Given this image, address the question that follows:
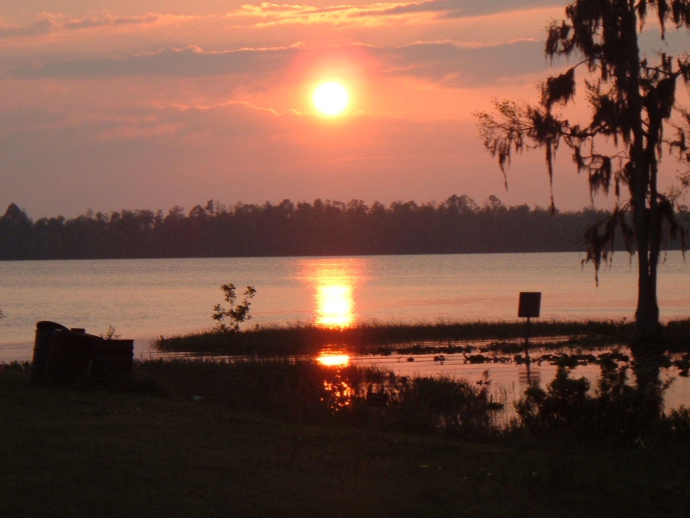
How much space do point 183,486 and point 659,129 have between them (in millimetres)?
25622

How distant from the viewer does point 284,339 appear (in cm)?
3975

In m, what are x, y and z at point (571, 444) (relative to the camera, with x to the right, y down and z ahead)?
(3.03, 2.48, 12.61)

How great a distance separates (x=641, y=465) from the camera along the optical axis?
37.1ft

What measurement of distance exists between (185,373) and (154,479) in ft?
44.4

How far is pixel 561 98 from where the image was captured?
103 ft

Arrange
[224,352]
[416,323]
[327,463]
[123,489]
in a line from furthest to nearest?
[416,323], [224,352], [327,463], [123,489]

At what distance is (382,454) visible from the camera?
11.2 m

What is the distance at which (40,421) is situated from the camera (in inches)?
494

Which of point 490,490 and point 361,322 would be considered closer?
point 490,490

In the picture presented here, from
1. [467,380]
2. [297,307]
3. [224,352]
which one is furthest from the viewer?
[297,307]

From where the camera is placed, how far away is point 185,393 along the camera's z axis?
729 inches

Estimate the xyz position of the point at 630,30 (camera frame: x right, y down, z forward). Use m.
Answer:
(9.26, -7.37, 31.06)

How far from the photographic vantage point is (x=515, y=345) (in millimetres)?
36672

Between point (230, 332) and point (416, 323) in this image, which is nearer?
point (230, 332)

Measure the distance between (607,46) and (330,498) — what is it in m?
25.4

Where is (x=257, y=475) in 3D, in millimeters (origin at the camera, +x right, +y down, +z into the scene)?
(-896, 2212, 9606)

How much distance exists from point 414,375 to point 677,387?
692cm

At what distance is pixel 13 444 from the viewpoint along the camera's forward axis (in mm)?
10649

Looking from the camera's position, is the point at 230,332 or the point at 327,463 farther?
the point at 230,332

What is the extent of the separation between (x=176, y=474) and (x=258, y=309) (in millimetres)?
62053

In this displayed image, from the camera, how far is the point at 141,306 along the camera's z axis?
7222 centimetres

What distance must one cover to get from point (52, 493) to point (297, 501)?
2215mm
